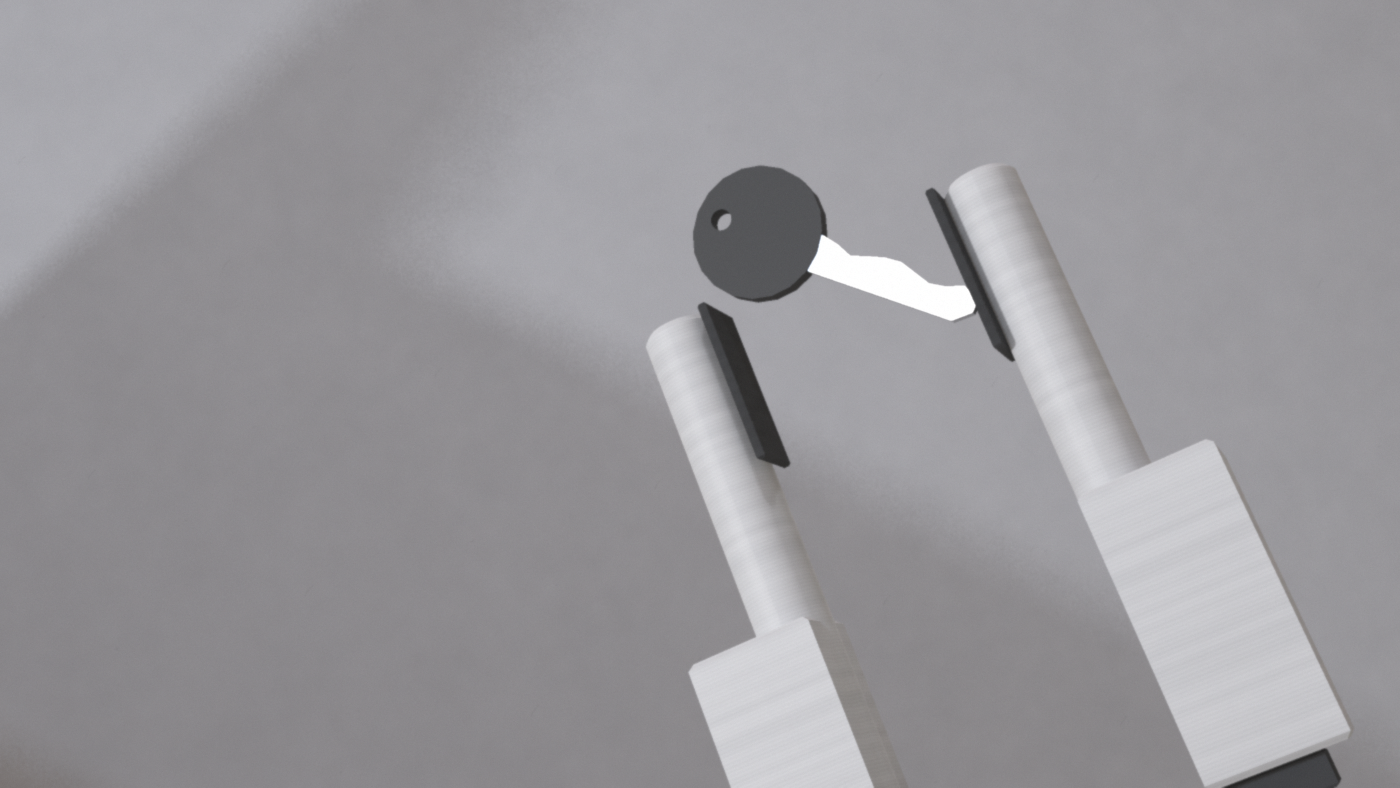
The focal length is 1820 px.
the point at (1079, 536) vs the key near (797, 248) depth delta: 1.01 m
the point at (115, 642) depth value: 1.31 m
the point at (1240, 158) range from camera: 1.43 m
farther target (the point at (1053, 480), the point at (753, 486)): the point at (1053, 480)
Euclidean the point at (1153, 454)–the point at (1079, 536): 0.09 m
